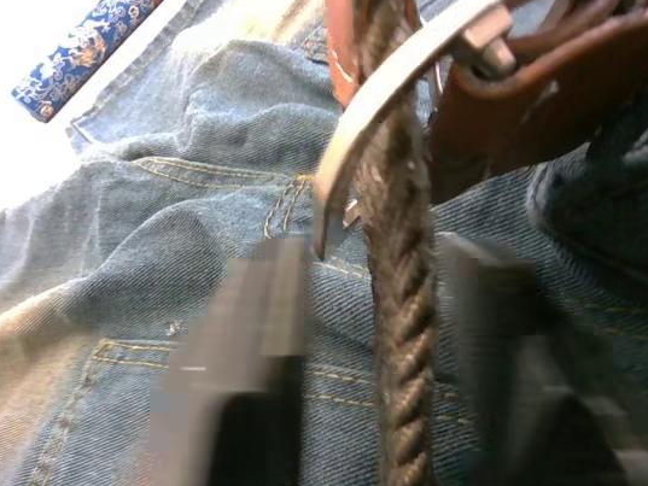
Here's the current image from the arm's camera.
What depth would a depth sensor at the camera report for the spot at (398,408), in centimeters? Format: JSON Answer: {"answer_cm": 6.8}
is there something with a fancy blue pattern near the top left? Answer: yes, there is
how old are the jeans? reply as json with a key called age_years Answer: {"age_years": "can't tell from the photo"}
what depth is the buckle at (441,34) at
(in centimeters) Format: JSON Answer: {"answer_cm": 5.5}
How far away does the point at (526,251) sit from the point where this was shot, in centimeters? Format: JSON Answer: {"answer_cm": 11.6}
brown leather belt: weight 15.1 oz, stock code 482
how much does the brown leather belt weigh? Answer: the brown leather belt weighs 15.1 oz.
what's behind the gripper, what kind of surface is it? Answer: it's a rumpled piece of blue denim with visible stitching.
